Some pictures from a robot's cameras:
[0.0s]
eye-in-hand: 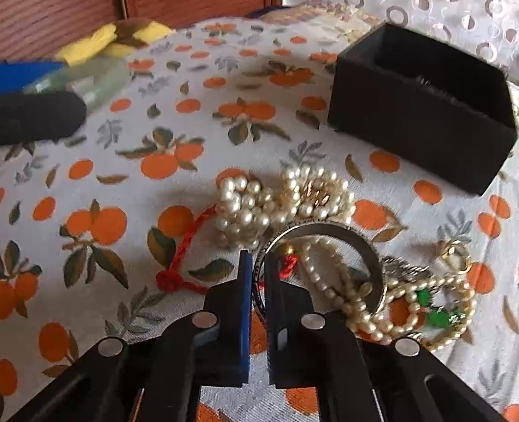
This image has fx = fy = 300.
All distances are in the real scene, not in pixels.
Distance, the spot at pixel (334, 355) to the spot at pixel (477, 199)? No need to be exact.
17 centimetres.
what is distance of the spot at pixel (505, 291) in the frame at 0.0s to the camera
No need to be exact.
13 centimetres.
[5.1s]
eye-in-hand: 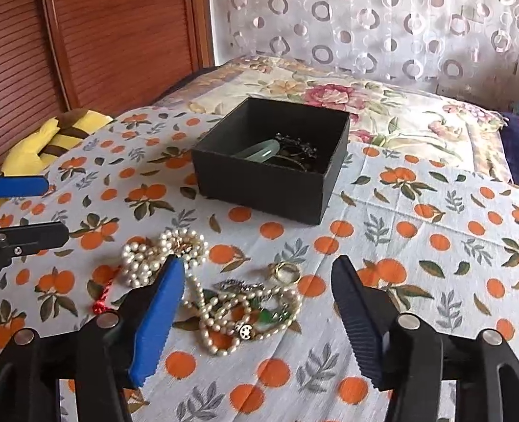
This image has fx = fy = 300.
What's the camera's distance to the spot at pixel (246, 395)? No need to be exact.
16 centimetres.
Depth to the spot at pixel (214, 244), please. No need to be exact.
26 centimetres.
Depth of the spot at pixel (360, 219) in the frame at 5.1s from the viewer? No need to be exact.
27 centimetres.
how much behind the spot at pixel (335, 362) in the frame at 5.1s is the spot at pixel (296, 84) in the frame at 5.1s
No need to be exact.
104 centimetres.
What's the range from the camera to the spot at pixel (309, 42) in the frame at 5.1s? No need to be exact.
188 centimetres.
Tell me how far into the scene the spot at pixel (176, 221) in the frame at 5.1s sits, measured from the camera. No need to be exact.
28 centimetres.
